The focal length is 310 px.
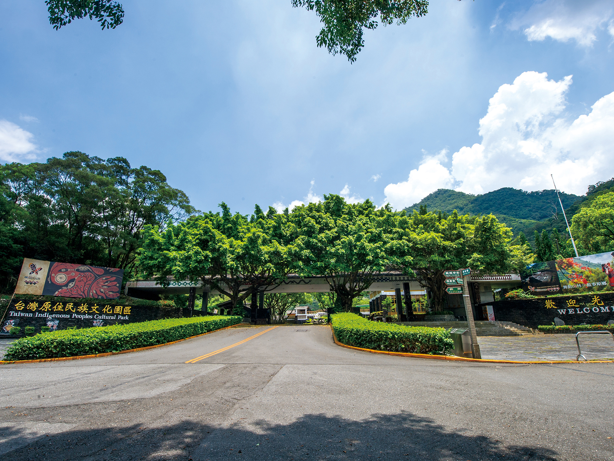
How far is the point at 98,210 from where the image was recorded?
27478 mm

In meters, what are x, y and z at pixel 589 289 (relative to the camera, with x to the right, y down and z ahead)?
(20.27, 4.22, 22.52)

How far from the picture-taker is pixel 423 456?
3.01 metres

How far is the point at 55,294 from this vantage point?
2055 cm

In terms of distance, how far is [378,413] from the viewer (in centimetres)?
434

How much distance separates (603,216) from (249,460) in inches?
1902

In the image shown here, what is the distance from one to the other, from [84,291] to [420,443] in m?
25.1

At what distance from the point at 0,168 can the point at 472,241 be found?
3916cm

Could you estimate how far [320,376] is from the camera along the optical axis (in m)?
6.74

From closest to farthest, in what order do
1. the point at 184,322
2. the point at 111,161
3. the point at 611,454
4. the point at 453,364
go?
the point at 611,454 → the point at 453,364 → the point at 184,322 → the point at 111,161

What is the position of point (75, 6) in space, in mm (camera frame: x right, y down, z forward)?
(-3388, -3262, 4465)

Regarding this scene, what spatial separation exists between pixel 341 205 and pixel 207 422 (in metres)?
22.6

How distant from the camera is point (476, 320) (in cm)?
2667

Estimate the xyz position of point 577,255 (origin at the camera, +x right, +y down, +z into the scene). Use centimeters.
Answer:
(3461, 324, 4026)

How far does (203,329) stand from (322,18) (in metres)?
17.5

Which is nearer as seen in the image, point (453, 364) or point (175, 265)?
point (453, 364)

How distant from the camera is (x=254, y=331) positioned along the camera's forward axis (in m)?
20.2

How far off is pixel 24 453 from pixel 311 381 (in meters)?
4.43

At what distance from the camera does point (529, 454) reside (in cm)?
301

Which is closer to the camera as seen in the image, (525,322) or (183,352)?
(183,352)

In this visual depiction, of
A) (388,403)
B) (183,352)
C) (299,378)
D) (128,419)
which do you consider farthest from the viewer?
(183,352)

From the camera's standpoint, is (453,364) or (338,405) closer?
(338,405)

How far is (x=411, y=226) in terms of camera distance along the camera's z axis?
2491 cm
